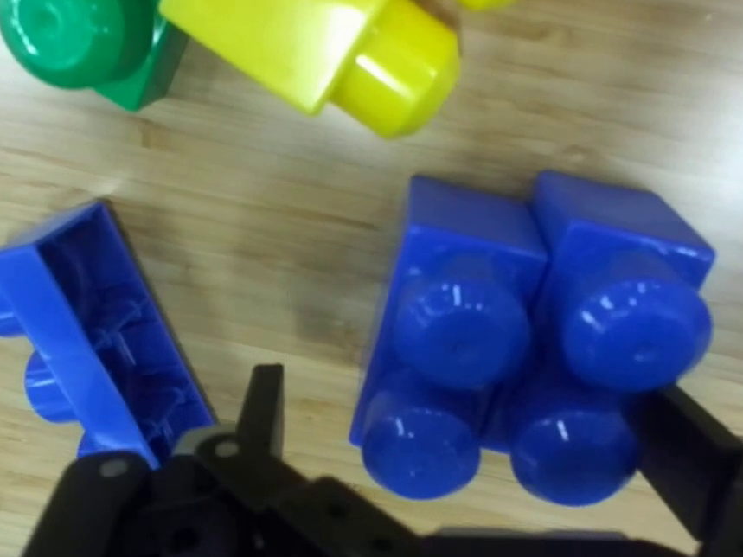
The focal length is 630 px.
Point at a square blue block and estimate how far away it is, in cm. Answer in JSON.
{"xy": [510, 341], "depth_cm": 12.5}
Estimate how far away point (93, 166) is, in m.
0.179
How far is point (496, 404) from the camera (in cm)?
14.6
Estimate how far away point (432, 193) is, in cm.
15.7
